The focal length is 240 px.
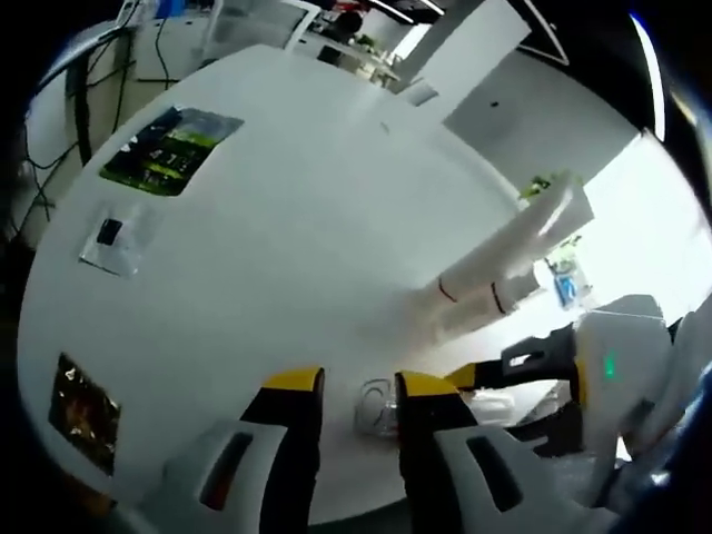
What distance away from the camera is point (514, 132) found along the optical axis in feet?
7.24

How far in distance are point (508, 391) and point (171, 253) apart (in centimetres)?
39.5

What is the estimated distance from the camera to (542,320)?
0.42m

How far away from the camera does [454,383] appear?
16.6cm

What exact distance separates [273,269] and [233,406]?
0.10m

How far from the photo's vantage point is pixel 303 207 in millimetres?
217

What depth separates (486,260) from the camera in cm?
17.1

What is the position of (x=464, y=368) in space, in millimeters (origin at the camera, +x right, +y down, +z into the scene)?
(85, 82, 166)

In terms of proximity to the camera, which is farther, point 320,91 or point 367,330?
point 320,91

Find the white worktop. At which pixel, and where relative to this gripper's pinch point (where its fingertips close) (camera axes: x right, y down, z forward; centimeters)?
[278,256], offset (-6.1, -5.9, 5.3)

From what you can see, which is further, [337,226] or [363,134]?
[363,134]

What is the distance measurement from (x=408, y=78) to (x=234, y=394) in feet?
10.09

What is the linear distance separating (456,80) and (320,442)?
3.23 m

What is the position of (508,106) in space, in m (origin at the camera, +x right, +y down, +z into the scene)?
(2.039, -2.201, 2.183)

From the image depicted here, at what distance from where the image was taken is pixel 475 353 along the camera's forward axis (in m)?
0.24

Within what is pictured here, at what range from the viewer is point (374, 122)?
458 millimetres

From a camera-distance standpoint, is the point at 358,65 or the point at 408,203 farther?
the point at 358,65

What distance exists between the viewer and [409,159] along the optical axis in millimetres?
430

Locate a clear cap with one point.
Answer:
[376, 403]
